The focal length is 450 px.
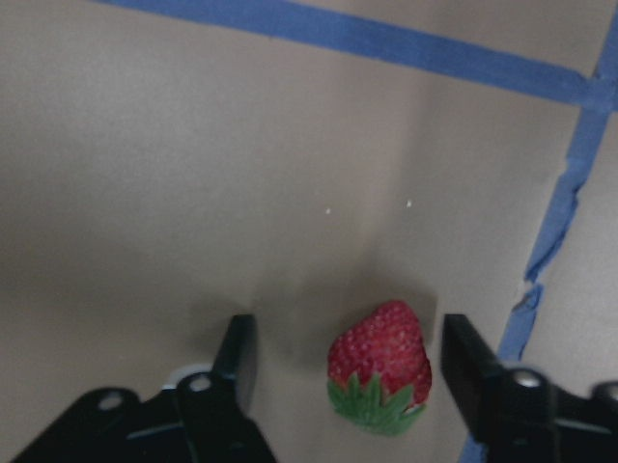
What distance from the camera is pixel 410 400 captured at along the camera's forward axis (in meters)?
0.137

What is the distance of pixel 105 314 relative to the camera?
5.82 inches

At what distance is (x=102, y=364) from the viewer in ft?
0.501

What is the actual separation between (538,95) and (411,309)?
0.081m

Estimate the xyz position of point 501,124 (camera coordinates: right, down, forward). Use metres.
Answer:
(0.059, -0.034, 0.144)

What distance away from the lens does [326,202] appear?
14.5cm

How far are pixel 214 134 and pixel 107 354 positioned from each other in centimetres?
8.3

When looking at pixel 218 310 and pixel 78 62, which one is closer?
pixel 78 62

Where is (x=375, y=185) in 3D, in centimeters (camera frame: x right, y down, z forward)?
(1.9, -1.4, 14.5)

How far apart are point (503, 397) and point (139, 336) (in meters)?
0.113

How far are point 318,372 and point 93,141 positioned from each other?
0.348ft

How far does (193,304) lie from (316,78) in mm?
82

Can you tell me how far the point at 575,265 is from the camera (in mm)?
162

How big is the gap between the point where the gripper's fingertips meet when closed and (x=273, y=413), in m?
0.040

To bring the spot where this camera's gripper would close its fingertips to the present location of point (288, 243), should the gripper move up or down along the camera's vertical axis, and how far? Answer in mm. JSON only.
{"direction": "up", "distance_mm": 34}

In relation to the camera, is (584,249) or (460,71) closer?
(460,71)

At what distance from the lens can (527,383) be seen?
10.6 cm

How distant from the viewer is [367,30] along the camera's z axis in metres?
0.132

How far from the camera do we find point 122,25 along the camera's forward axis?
0.125 metres

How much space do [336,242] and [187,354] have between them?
64mm

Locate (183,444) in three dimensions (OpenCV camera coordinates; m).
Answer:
(-0.024, 0.038, 0.080)

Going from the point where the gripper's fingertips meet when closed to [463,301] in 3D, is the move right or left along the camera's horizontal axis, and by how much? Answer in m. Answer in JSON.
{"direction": "right", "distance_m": 0.041}

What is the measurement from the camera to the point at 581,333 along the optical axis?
17.0 centimetres

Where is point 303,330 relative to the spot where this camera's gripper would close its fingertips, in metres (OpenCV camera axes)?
(-0.016, -0.004, -0.003)
